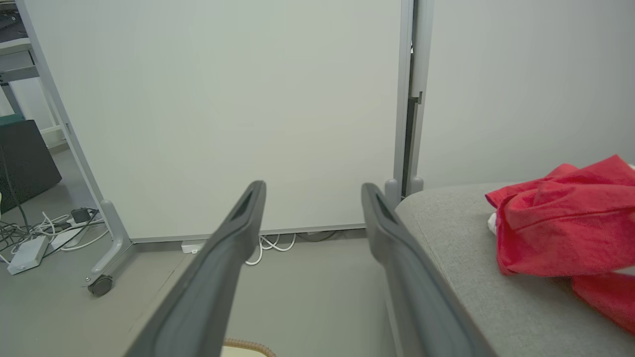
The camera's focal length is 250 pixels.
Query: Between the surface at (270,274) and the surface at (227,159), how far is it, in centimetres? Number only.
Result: 38.5
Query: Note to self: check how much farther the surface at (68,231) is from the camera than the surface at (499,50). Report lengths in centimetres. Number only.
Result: 44.1
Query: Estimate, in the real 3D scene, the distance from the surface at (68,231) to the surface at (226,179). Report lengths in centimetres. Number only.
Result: 92.2
